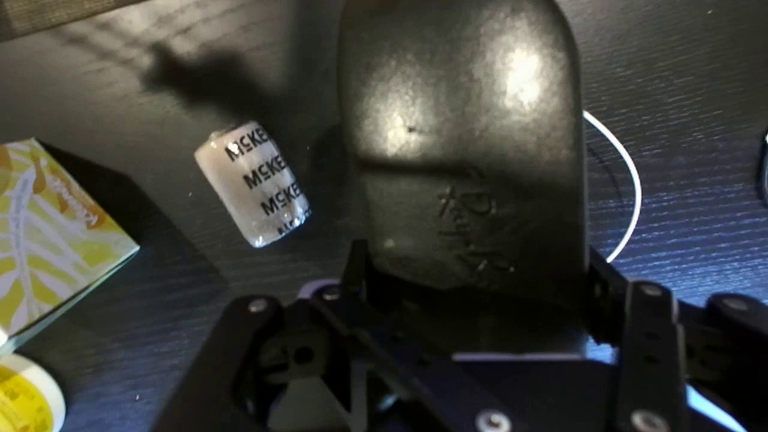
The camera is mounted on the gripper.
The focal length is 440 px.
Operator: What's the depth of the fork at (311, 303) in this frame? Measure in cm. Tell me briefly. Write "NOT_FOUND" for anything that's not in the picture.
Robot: NOT_FOUND
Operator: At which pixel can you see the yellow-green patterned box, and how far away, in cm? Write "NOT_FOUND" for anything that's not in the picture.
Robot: (63, 233), 29.9 cm
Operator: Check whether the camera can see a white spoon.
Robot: No
